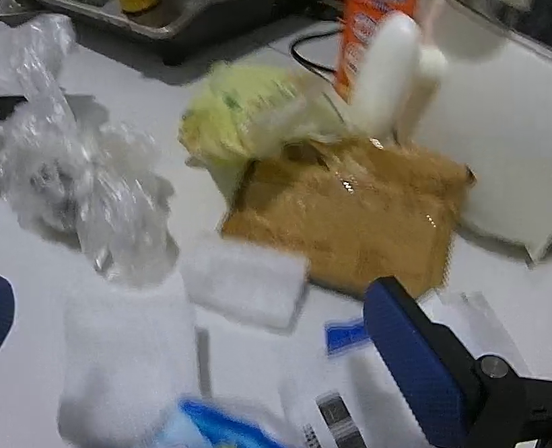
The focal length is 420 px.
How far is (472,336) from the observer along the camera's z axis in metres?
0.21

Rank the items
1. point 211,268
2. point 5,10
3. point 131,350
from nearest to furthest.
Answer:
1. point 131,350
2. point 211,268
3. point 5,10

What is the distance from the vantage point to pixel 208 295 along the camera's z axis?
0.653 feet

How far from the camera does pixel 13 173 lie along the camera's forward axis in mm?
204

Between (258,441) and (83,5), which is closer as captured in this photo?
(258,441)

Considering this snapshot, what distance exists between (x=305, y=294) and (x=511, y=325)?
0.13 metres

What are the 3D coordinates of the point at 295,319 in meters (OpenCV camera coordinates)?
(0.011, 0.050, 0.211)

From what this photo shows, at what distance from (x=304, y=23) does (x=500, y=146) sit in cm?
38.9

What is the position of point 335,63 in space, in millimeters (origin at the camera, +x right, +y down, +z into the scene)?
(71, -172, 426)

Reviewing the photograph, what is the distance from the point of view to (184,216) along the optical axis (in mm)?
250

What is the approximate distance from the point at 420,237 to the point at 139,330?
0.14 meters

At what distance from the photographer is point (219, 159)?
229mm

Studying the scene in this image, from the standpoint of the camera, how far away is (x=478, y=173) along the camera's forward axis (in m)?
0.22

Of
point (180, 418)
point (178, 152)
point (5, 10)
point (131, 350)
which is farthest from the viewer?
point (5, 10)

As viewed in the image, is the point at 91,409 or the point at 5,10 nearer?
the point at 91,409

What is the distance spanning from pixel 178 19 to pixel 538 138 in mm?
287

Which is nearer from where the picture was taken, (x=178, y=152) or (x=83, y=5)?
(x=178, y=152)

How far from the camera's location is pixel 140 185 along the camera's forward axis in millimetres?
206

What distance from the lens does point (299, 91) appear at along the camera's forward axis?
7.16 inches

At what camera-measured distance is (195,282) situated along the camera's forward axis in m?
0.20

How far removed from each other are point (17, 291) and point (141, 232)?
0.08 metres

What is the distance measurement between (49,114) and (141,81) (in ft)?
0.59

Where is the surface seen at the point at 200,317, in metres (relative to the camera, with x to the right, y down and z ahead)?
(-0.037, 0.048, 0.205)
